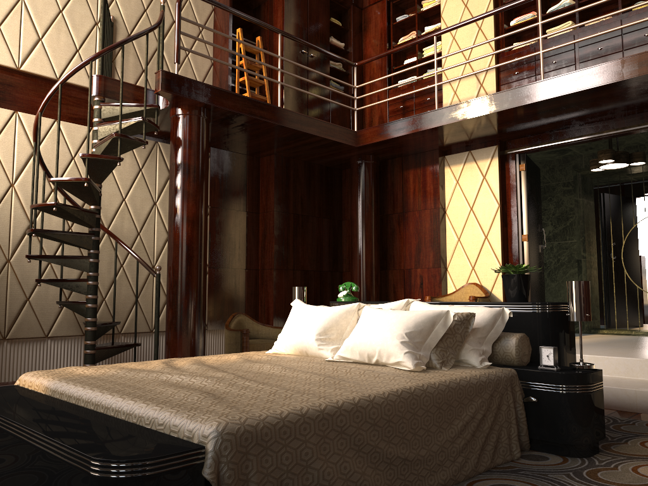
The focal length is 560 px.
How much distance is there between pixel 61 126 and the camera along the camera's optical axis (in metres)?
4.63

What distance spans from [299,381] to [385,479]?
466mm

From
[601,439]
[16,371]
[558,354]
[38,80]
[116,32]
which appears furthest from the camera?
[116,32]

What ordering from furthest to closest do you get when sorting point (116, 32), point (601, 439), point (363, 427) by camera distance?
point (116, 32), point (601, 439), point (363, 427)

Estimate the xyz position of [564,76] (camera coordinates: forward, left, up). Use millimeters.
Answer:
(4244, -1816, 1261)

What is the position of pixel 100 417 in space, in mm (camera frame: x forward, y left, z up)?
(1693, 675, -528)

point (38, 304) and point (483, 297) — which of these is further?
point (483, 297)

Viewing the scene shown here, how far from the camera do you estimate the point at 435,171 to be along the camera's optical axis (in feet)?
18.9

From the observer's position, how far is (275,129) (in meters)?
5.08

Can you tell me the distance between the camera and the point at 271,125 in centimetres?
497

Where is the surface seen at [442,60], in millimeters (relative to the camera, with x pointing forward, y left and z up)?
(5926, -1246, 1928)

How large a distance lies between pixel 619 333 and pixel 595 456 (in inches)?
167

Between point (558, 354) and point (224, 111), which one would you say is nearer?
point (558, 354)

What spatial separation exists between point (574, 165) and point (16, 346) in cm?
590

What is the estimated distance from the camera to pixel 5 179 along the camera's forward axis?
430 centimetres

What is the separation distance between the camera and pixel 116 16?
504cm

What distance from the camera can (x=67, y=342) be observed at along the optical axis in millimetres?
4555

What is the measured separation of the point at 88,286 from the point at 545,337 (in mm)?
3149

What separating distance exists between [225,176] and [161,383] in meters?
3.97

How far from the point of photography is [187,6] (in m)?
5.59

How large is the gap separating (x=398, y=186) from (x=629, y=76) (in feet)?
8.54

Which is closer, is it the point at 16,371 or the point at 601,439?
the point at 601,439

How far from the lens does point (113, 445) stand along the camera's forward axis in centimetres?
137
